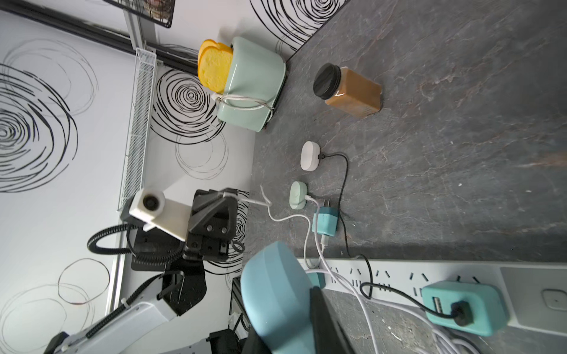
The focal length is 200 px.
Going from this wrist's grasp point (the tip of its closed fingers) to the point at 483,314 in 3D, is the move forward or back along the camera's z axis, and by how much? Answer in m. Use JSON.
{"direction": "forward", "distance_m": 0.077}

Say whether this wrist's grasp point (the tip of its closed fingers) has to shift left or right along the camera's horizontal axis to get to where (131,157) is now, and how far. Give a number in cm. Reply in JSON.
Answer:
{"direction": "left", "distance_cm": 48.5}

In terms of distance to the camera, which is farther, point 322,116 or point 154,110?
point 154,110

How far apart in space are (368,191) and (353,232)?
0.068m

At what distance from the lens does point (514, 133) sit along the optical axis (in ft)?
0.750

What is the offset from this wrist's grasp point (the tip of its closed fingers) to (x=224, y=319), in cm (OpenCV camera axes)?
(-22.3, 46.3, 66.3)

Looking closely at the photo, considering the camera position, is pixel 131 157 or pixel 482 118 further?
pixel 131 157

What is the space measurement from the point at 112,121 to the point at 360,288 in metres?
0.791

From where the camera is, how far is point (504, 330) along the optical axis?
0.576 feet

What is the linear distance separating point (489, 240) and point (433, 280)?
6.9cm

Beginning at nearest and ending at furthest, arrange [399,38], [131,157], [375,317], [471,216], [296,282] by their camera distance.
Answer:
1. [296,282]
2. [471,216]
3. [375,317]
4. [399,38]
5. [131,157]

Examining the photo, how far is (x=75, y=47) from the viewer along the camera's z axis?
22.31 inches

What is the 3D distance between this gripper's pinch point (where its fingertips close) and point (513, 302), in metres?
0.230

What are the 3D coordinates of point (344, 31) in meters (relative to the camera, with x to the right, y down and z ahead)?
(0.145, -0.317, 0.468)

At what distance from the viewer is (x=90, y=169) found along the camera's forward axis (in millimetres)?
597

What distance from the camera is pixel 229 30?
59.4 cm

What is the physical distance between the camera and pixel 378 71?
1.250 ft

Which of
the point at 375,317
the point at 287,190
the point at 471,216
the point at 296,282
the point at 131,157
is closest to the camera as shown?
the point at 296,282

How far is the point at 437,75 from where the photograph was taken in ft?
0.950

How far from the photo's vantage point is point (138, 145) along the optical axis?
2.116 ft

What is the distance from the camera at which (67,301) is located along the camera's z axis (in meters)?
0.578

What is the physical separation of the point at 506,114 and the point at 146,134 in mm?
830

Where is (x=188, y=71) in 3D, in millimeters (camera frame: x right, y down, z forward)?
(-344, -352, 722)

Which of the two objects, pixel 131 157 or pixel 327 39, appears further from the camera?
pixel 131 157

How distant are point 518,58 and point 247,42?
0.549 meters

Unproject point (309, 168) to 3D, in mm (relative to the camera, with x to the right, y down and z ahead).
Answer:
(57, -15, 430)

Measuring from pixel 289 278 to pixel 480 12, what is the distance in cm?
38.9
